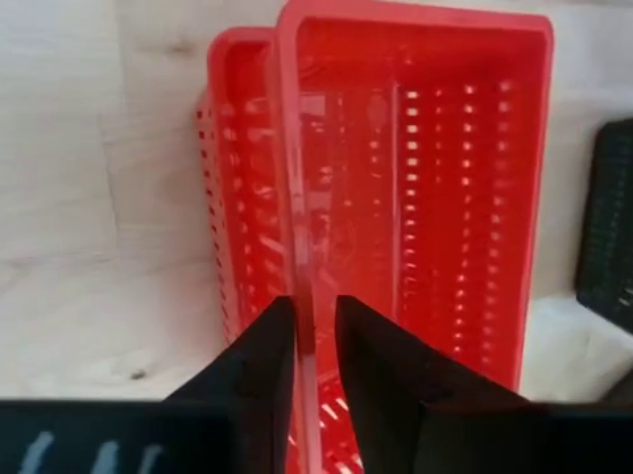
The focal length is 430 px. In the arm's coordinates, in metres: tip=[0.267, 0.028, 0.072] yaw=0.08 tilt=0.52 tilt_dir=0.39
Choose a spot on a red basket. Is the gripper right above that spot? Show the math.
Red basket: at (371, 111)
Spot straight below the gripper: (257, 281)
Error right in the image ≈ 0.066 m
Error up in the image ≈ 0.057 m
Image right, in the arm's axes = (cos(yaw), sin(yaw)) = (cos(0.08), sin(0.08)) = (0.997, 0.080)
Image up, in the arm's axes = (-sin(yaw), cos(yaw)) = (-0.080, 0.997)
Move = error right · image right + error up · image up = 0.066 · (0.997, 0.080) + 0.057 · (-0.080, 0.997) = (0.061, 0.062) m
Target = tip + move = (0.267, 0.028) + (0.061, 0.062) = (0.328, 0.090) m
Distance to move = √(0.061² + 0.062²) = 0.087 m
Lined up (within 0.02 m)? 0.087 ≥ 0.02, so no
